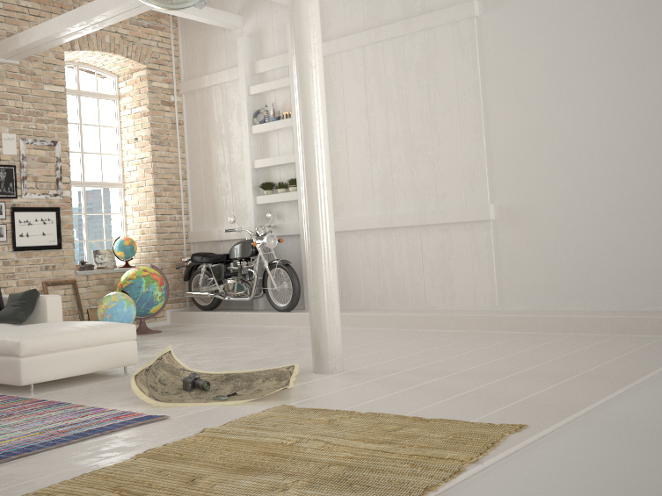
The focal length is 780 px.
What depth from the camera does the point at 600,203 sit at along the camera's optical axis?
823 cm

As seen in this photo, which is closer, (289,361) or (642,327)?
(289,361)

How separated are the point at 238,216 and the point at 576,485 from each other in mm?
8126

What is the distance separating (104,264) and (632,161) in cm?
681

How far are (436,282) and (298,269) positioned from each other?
1972 mm

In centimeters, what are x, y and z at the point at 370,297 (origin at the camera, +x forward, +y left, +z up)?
(977, -47, -60)

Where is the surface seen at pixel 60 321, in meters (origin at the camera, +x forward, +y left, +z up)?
(6.76, 2.41, -0.67)

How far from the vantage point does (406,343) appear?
7704mm

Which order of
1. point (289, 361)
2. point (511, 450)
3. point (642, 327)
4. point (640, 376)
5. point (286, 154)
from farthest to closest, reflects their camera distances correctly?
point (286, 154) → point (642, 327) → point (289, 361) → point (640, 376) → point (511, 450)

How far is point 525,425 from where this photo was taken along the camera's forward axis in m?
4.19

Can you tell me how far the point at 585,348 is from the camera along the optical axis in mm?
6864

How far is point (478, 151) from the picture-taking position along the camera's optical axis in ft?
29.2

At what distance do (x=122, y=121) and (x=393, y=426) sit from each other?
828 cm

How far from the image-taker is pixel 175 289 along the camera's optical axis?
1117 cm

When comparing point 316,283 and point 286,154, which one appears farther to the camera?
point 286,154

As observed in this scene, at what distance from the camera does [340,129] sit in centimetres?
992

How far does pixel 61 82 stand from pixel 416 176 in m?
4.63

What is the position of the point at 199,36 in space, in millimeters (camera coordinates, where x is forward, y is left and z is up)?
(11265, 1922, 3112)

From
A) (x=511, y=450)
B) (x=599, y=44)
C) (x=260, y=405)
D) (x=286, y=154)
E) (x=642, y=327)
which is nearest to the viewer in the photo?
(x=511, y=450)

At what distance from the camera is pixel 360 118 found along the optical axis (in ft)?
32.0

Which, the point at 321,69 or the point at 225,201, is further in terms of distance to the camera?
the point at 225,201

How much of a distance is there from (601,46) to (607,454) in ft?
18.1

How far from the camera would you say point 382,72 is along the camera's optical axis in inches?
376
